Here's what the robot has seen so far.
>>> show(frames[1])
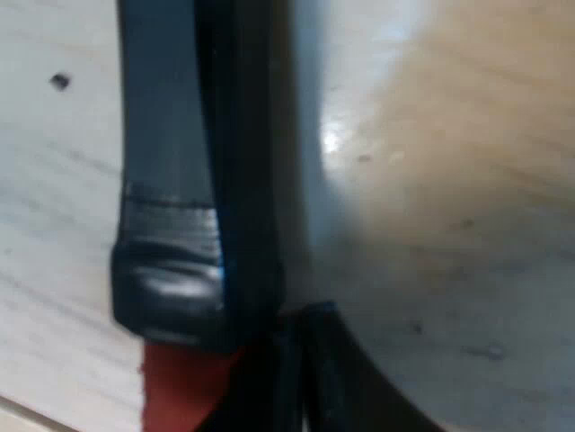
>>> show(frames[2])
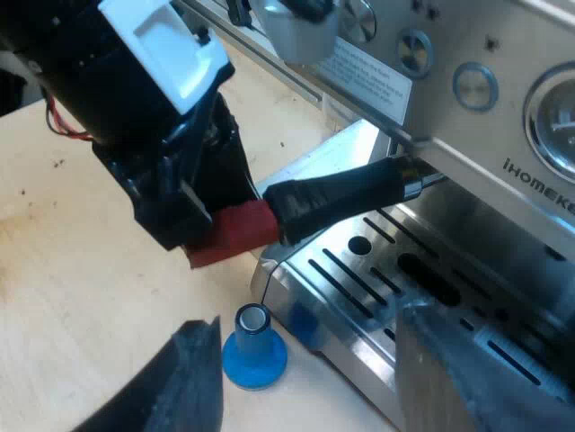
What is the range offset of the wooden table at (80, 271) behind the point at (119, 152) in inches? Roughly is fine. 10 inches
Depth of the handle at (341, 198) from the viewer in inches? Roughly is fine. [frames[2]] 11 inches
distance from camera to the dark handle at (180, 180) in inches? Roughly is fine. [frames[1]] 3 inches
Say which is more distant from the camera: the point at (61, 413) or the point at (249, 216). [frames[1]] the point at (61, 413)
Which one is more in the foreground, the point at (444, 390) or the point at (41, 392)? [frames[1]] the point at (444, 390)
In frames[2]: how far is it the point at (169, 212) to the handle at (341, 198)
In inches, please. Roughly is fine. 4 inches
